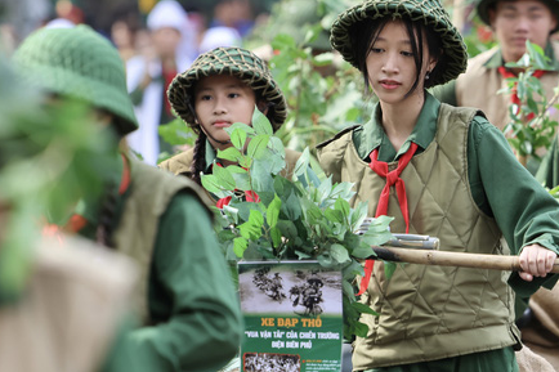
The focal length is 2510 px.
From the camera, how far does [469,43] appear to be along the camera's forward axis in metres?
15.4

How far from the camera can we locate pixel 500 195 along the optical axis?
8871 mm

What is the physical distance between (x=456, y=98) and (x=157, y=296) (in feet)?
26.8

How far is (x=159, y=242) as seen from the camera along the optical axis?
6028 millimetres

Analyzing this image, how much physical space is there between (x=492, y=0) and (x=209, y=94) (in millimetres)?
4357

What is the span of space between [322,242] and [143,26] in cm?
2624

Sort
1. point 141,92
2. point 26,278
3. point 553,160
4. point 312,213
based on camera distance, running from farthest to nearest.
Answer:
1. point 141,92
2. point 553,160
3. point 312,213
4. point 26,278

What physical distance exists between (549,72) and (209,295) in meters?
8.47

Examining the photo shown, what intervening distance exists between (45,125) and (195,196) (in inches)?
90.8

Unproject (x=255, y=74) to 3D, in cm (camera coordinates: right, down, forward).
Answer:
(-10, -47, 1053)

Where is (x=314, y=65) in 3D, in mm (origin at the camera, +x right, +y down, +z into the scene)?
(205, -702, 14554)

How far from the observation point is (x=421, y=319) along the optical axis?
8.99m

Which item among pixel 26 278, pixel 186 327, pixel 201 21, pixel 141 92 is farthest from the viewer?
pixel 201 21

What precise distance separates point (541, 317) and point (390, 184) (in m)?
3.99

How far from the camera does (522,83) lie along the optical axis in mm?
12046

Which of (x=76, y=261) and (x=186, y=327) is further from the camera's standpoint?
(x=186, y=327)

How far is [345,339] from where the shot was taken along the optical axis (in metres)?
9.36

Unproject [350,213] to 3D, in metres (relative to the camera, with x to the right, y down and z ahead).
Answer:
(0.25, 0.09, 8.73)

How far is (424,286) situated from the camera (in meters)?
9.06

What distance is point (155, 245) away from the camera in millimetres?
6020

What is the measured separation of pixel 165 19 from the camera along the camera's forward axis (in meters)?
23.3

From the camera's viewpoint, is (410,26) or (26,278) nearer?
(26,278)

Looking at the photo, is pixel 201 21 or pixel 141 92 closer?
pixel 141 92
